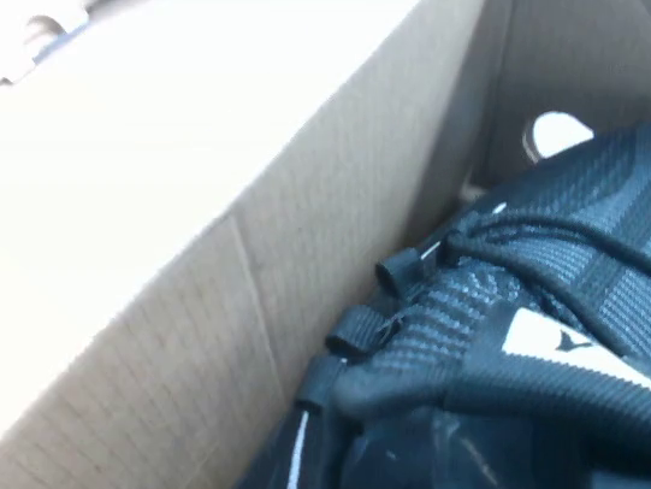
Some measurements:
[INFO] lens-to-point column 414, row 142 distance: 23.6 cm
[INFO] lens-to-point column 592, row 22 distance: 23.1 cm
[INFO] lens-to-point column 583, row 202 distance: 17.7 cm
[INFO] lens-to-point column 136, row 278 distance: 14.8 cm
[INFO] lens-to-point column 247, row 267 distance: 17.6 cm
